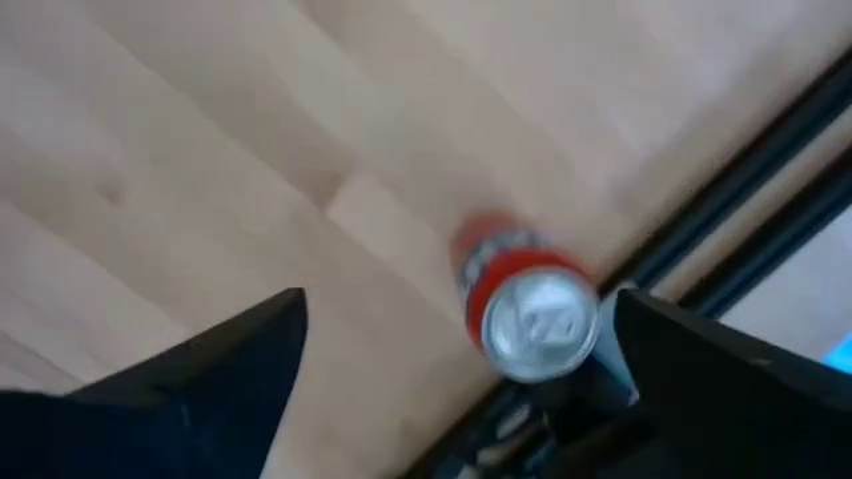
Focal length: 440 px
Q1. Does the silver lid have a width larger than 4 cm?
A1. yes

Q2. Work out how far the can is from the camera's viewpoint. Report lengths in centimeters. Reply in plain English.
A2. 19.8 cm from the camera.

